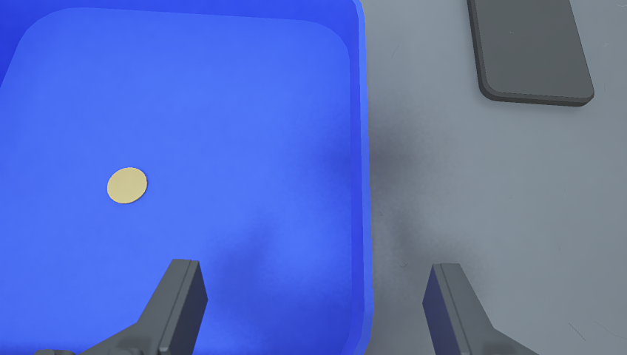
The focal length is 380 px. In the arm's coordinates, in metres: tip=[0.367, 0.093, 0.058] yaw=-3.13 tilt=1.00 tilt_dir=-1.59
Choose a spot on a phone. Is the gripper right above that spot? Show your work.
Phone: pixel (529, 52)
Where the gripper would land if it went straight down: (305, 305)
Error right in the picture ≈ 0.141 m
Error up in the picture ≈ 0.156 m
Picture right, in the arm's axes = (cos(yaw), sin(yaw)) = (cos(-3.13), sin(-3.13)) = (-1.000, -0.012)
Picture up, in the arm's axes = (-sin(yaw), cos(yaw)) = (0.012, -1.000)
Move = error right × picture right + error up × picture up = 0.141 × (-1.000, -0.012) + 0.156 × (0.012, -1.000) = (-0.139, -0.158) m
Target = tip + move = (0.367, 0.093) + (-0.139, -0.158) = (0.228, -0.065) m
Distance to move = √((-0.139)² + (-0.158)²) = 0.210 m
Lined up (within 0.02 m)? 0.210 ≥ 0.02, so no
